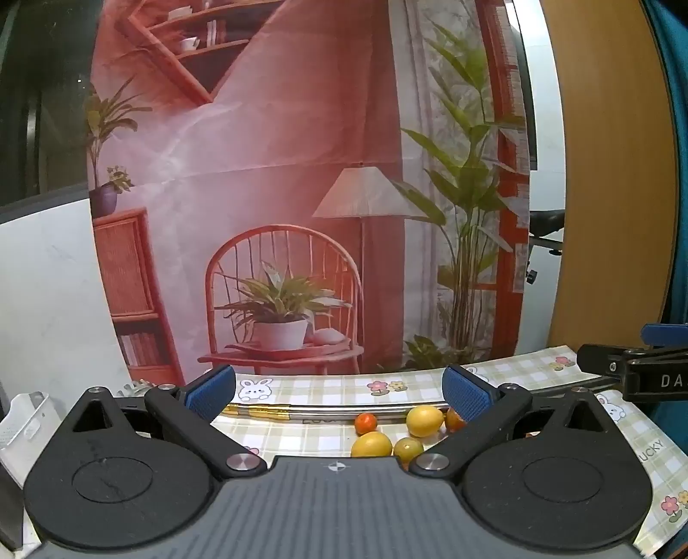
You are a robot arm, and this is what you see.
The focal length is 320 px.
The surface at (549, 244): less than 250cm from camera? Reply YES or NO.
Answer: YES
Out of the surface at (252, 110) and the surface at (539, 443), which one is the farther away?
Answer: surface at (252, 110)
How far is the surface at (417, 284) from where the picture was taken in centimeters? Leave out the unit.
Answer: 88.4
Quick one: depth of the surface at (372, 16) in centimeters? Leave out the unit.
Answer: 64.2
